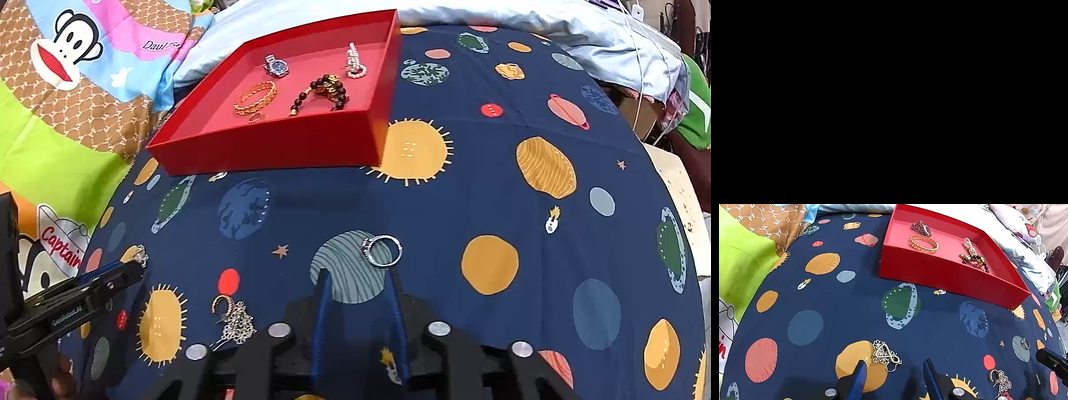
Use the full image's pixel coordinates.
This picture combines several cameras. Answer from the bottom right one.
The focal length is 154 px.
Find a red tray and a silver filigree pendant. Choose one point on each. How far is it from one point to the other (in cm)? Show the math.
Red tray: pixel (944, 278), depth ~ 18.1 cm
Silver filigree pendant: pixel (885, 355), depth ~ 13.9 cm
Difference across the image ~ 11.2 cm
Depth difference = 18.1 - 13.9 = 4.2 cm
Total distance = sqrt(difference across the image**2 + depth difference**2) = sqrt(11.2**2 + 4.2**2) = 12.0 cm
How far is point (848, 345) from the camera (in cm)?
13.7
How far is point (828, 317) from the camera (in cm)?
14.8
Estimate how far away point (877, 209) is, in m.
0.310
